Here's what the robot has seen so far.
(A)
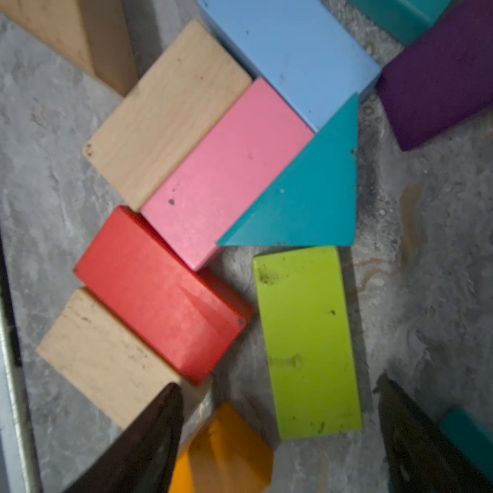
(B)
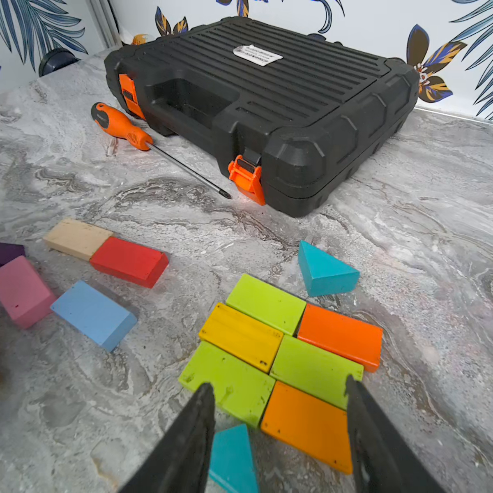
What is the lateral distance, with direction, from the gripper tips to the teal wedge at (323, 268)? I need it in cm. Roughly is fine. Best guess: 3 cm to the right.
